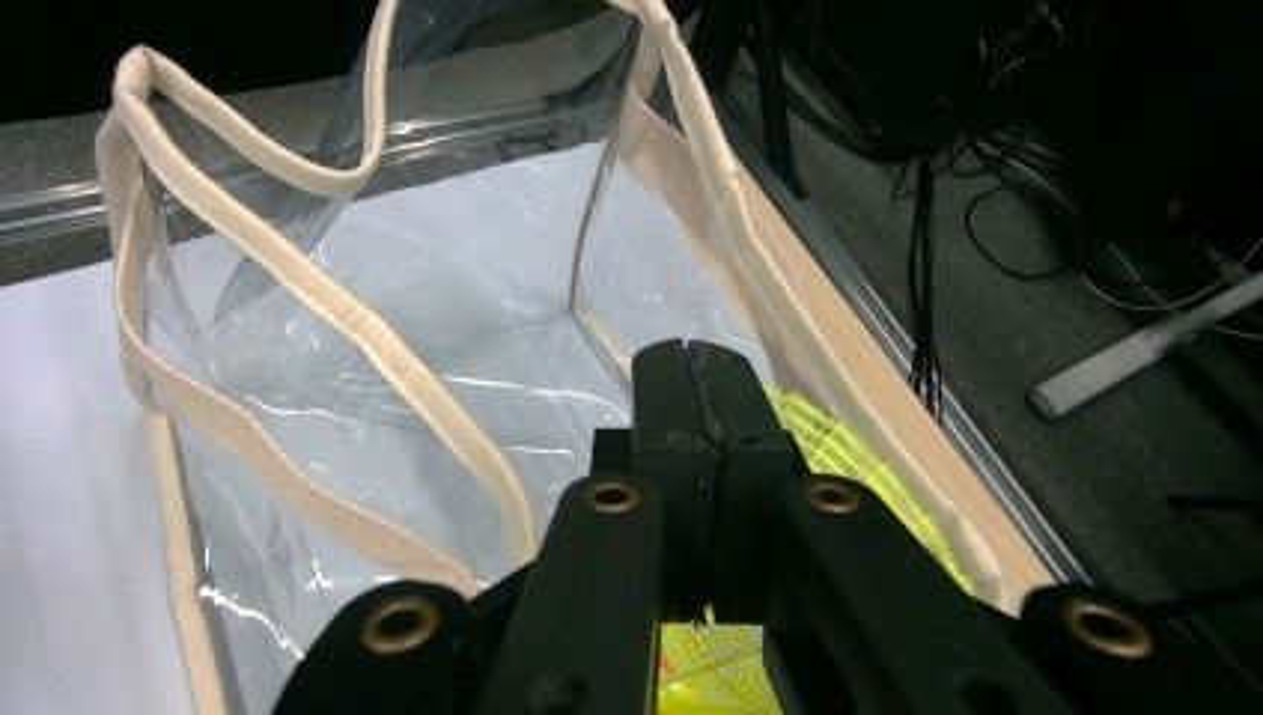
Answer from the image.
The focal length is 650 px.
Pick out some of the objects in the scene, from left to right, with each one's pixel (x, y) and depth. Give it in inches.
1. black cable: [820, 123]; 59.7 in
2. black cable: [924, 376]; 48.3 in
3. white metal pole: [1055, 397]; 48.4 in

